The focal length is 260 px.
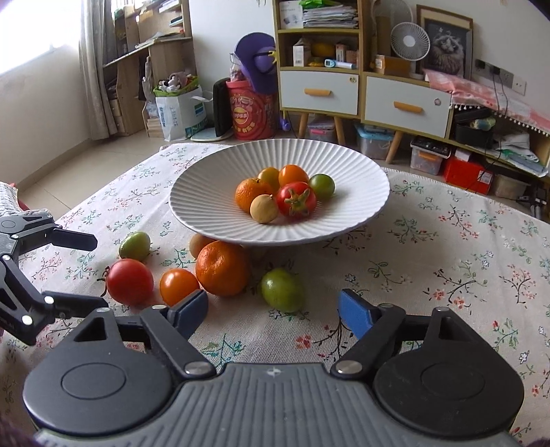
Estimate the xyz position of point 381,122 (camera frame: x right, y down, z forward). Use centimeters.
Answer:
(44.7, -46.0, 91.9)

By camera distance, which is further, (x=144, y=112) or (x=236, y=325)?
(x=144, y=112)

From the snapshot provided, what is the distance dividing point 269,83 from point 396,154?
70.3 centimetres

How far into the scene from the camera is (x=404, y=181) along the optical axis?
0.944ft

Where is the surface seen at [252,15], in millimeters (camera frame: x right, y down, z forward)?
(-111, -1194, 1017)

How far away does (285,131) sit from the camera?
1331mm

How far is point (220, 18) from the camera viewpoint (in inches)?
43.57

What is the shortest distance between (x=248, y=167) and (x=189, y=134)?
137.9cm

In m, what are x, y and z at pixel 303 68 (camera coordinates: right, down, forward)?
(0.129, -0.702, 0.923)

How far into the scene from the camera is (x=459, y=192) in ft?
0.88

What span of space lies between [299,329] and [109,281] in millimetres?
146

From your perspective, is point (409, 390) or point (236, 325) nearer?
point (409, 390)

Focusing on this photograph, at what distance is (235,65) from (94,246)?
1.30m

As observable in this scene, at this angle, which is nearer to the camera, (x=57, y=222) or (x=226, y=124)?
(x=57, y=222)

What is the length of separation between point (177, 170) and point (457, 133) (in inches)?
39.55

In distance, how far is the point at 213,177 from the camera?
0.27 metres

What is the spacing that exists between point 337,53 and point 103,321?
4.111 ft

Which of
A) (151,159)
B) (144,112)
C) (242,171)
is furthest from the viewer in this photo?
(144,112)

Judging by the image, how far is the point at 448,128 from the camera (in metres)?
0.78

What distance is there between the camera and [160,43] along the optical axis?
3.821 feet

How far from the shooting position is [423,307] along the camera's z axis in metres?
0.16

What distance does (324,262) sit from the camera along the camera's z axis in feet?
0.67

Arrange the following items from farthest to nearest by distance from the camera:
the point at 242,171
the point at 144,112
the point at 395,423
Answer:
1. the point at 144,112
2. the point at 242,171
3. the point at 395,423
